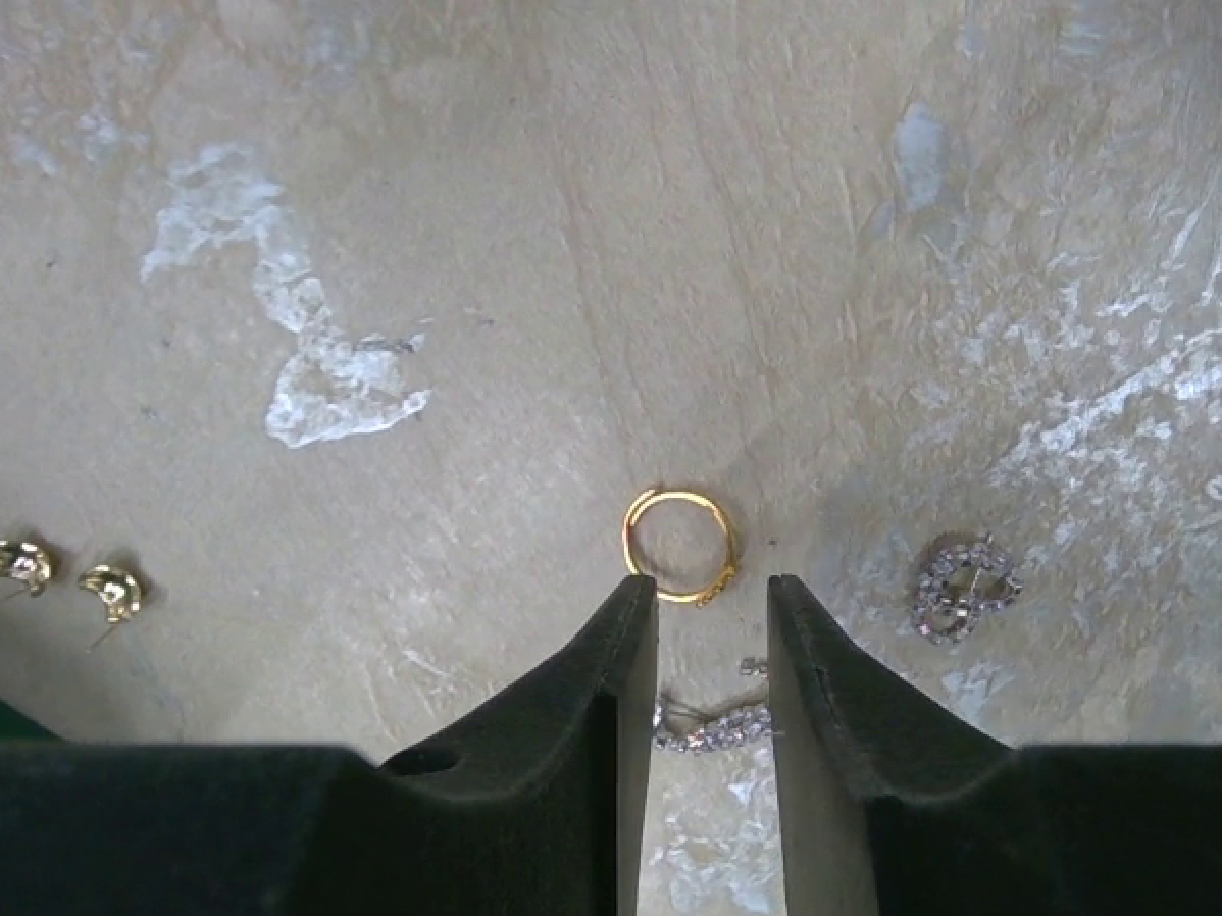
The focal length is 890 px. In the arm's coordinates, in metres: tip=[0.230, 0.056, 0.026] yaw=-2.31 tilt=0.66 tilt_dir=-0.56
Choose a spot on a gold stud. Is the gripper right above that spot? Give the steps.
Gold stud: pixel (21, 562)
Going straight down, the gripper lands at: (724, 561)
Error right in the picture ≈ -0.147 m
Error up in the picture ≈ -0.005 m
Picture right, in the arm's axes = (cos(yaw), sin(yaw)) = (cos(-2.31), sin(-2.31)) = (-0.674, -0.739)
Picture up, in the arm's axes = (-sin(yaw), cos(yaw)) = (0.739, -0.674)
Move = error right × picture right + error up × picture up = -0.147 × (-0.674, -0.739) + (-0.005) × (0.739, -0.674) = (0.095, 0.112) m
New position = tip + move = (0.230, 0.056) + (0.095, 0.112) = (0.325, 0.168) m
Distance to move = √(0.095² + 0.112²) = 0.147 m
Lined up (within 0.02 m)? 0.147 ≥ 0.02, so no
